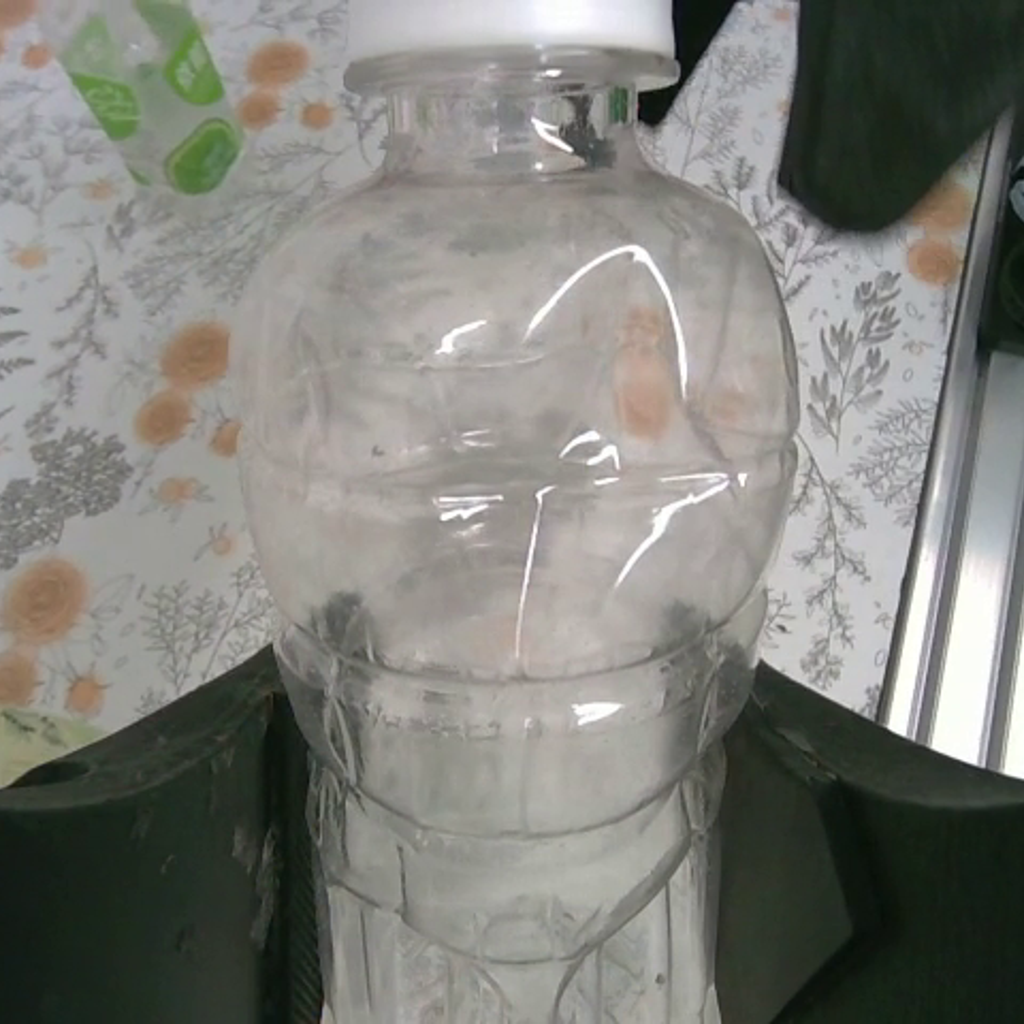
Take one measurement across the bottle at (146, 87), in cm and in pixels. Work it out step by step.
Physical size: about 6.4 cm
Edge pixels: (97, 116), (207, 52)
Apparent size = sqrt((207 - 97)^2 + (116 - 52)^2) = 127 px
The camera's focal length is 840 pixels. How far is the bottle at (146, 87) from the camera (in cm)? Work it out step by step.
Depth = focal length * physical size / apparent size = 840 * 6.4 / 127 = 42.3 cm
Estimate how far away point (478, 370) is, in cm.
7.1
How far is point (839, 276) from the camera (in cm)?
44.3
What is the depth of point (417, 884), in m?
0.080
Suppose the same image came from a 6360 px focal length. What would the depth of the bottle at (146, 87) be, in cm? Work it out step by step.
Depth = focal length * physical size / apparent size = 6360 * 6.4 / 127 = 320.5 cm
